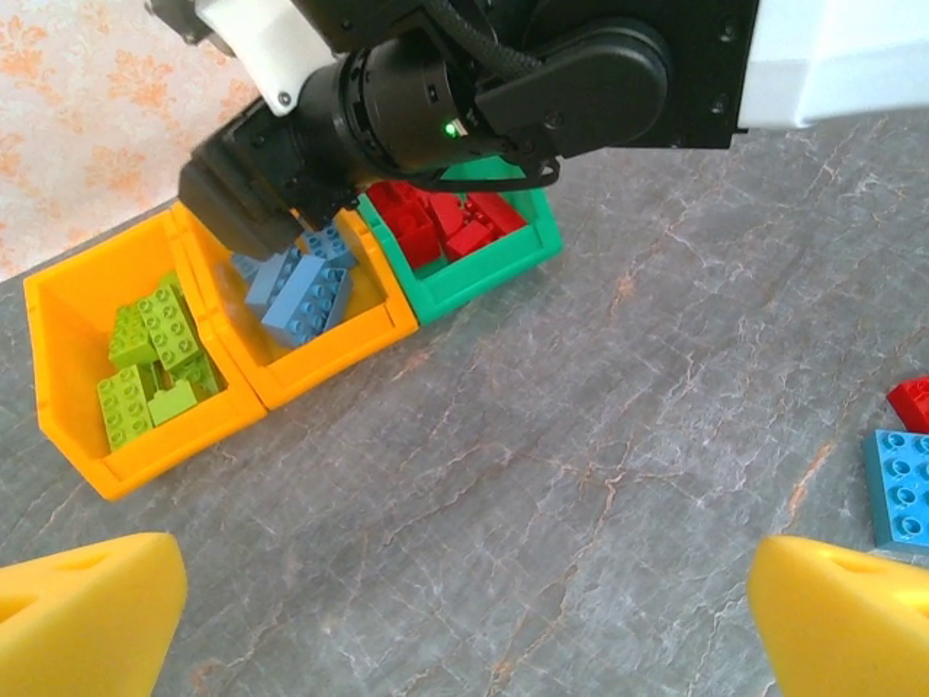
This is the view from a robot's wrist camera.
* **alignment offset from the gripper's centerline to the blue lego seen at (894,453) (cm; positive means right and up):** [+24, -12]
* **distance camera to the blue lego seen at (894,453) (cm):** 32
